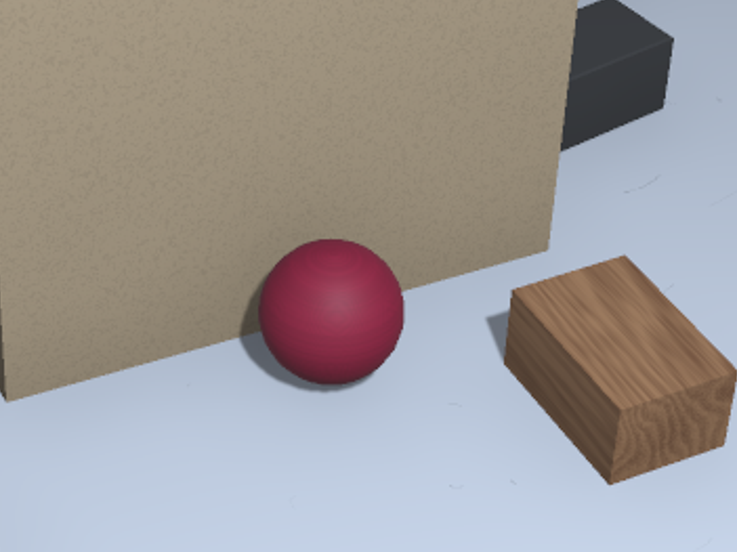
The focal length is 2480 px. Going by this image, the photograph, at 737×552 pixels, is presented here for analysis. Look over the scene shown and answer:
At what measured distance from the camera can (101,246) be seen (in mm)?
770

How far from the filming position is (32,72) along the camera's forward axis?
0.719 m

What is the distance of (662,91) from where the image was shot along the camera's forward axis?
36.63 inches

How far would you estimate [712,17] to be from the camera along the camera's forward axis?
98.9 centimetres

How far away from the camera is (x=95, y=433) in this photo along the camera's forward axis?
0.781m

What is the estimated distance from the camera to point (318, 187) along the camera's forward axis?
798mm

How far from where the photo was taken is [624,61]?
906 millimetres

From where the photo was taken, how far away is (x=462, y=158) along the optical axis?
82.1 cm

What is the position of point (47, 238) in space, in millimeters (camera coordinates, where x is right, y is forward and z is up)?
(-98, 758, 12)

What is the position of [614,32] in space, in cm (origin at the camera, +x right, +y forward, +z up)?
(9.0, 91.7, 8.9)

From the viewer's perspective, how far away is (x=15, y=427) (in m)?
0.781
